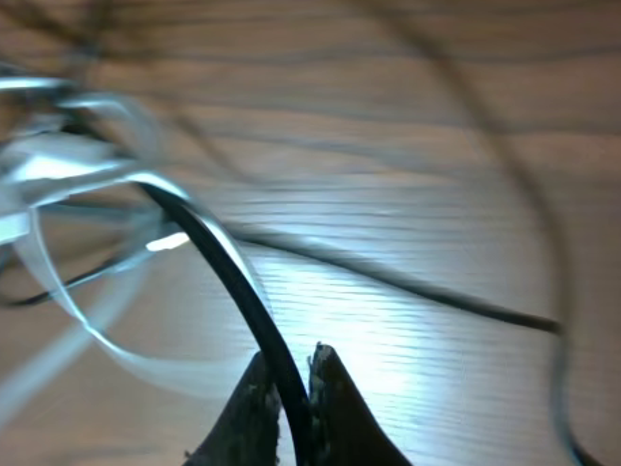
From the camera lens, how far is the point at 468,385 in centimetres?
22.2

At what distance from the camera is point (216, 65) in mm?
188

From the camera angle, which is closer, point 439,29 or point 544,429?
point 439,29

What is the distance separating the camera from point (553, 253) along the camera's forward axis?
0.625 feet

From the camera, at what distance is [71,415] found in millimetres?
292

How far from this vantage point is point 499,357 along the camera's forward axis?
0.698 ft

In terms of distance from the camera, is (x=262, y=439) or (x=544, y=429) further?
(x=544, y=429)

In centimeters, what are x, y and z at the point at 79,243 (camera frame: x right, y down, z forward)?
(-12.9, 0.6, 23.7)

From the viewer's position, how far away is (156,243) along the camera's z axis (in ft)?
0.75

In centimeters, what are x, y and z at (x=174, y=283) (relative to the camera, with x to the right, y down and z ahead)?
(-7.4, 2.7, 23.4)

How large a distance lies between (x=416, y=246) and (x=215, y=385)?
14.3cm

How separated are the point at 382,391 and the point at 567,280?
0.10 meters

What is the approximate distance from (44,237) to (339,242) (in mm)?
168

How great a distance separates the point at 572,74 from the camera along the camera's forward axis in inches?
6.53

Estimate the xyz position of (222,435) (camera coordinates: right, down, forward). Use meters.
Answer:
(-0.013, 0.029, 0.061)

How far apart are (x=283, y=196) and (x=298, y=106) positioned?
1.61 inches

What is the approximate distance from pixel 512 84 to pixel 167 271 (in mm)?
182

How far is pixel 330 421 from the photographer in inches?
2.68

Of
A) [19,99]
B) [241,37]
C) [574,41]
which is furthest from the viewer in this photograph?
[19,99]

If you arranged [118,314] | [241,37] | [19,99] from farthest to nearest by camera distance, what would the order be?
[118,314]
[19,99]
[241,37]

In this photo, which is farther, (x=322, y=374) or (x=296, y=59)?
(x=296, y=59)

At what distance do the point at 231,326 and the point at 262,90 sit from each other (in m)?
0.12

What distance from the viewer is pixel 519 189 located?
184mm
